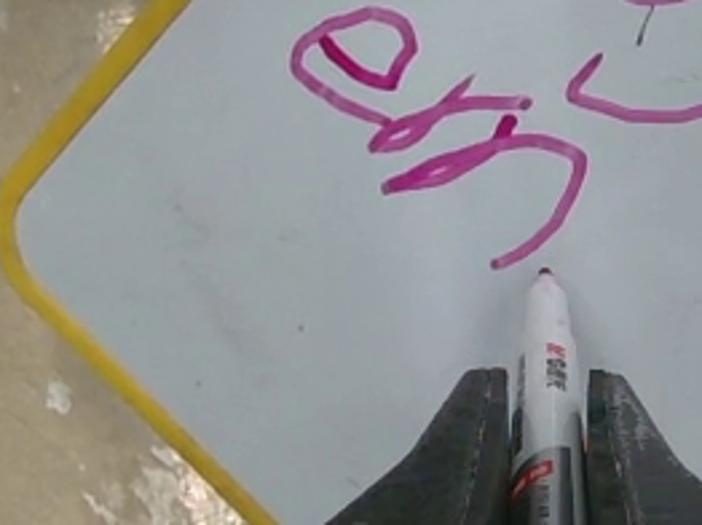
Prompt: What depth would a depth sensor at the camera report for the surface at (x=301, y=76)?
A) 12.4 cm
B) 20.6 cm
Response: B)

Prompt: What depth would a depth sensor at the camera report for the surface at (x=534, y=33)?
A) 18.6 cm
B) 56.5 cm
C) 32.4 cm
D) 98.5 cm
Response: A)

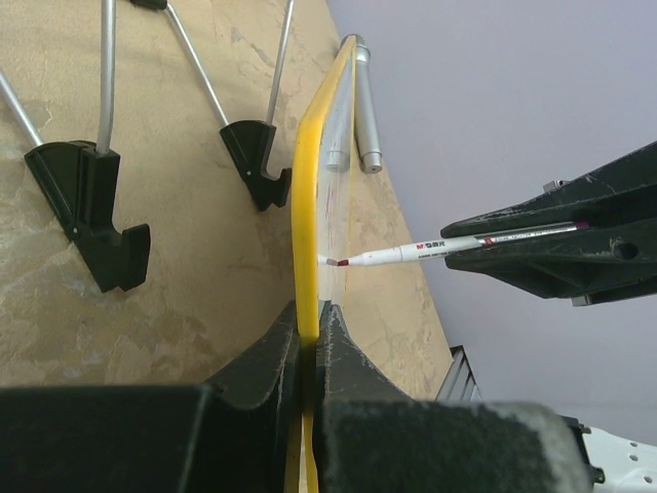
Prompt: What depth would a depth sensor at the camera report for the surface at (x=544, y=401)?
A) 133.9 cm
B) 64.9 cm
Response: B)

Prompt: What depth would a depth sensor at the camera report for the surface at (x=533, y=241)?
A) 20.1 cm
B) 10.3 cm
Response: A)

